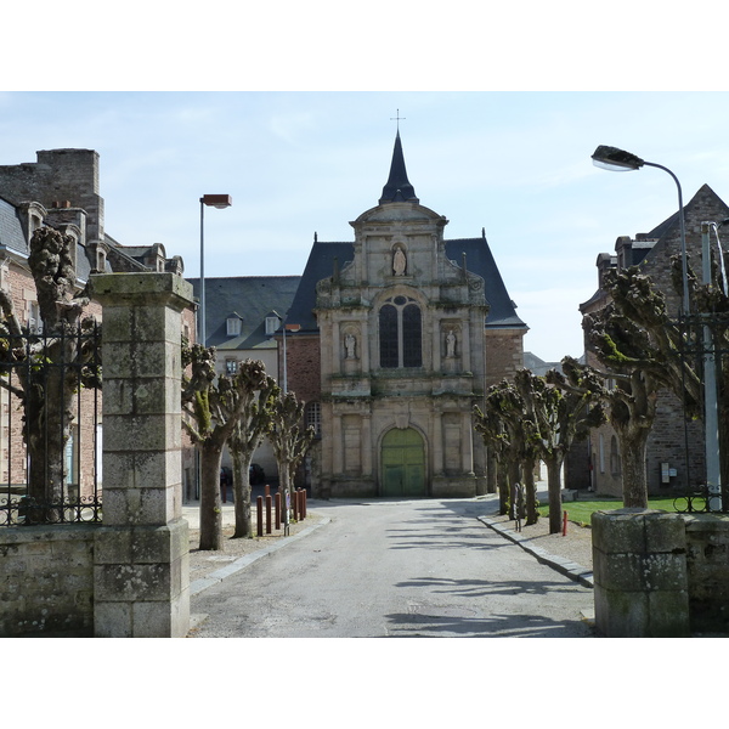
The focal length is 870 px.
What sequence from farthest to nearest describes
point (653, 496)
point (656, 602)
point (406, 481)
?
point (406, 481)
point (653, 496)
point (656, 602)

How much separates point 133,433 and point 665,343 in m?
5.87

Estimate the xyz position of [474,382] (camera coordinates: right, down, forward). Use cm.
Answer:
(501, 80, 3981)

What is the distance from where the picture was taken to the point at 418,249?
40344 millimetres

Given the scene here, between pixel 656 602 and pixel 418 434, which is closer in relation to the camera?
pixel 656 602

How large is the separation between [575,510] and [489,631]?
61.3 ft

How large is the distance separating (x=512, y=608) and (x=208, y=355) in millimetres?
7088

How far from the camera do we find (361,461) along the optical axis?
39.3 m

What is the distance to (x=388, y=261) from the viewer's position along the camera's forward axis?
40250 mm

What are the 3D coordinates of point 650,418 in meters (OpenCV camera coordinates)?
(4.06, 0.77, 12.39)

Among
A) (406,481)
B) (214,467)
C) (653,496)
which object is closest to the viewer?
(214,467)

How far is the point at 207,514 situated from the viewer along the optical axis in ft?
50.6

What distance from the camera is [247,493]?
18.1 metres

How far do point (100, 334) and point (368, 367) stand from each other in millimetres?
32085

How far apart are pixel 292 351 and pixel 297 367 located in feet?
2.89

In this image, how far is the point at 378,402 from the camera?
130ft

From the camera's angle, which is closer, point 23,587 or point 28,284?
point 23,587

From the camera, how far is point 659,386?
39.5 feet

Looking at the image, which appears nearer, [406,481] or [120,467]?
[120,467]

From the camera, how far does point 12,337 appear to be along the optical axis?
7.53 metres

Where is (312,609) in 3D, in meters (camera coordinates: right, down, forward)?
(-0.53, 2.53, 9.04)

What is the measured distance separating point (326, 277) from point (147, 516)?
1436 inches

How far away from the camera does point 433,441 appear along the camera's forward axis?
129 feet
